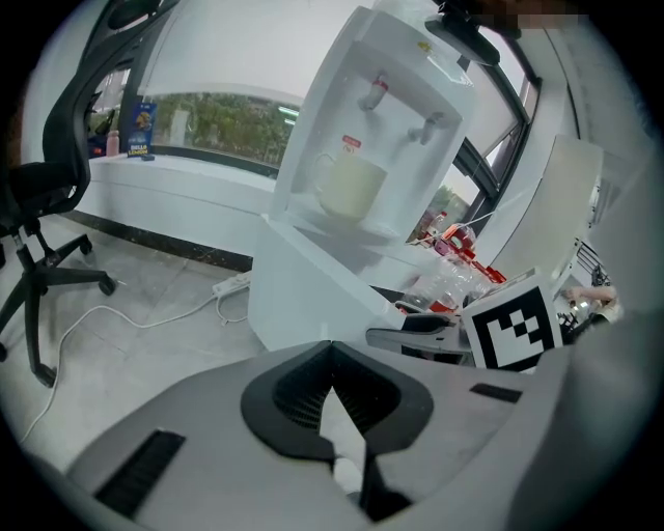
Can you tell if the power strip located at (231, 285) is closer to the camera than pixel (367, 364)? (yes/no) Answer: no
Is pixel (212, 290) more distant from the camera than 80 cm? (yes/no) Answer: no
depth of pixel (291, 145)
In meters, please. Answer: I'd say 0.21 m.
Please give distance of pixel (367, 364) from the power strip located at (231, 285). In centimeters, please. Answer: About 61 cm, straight-line.
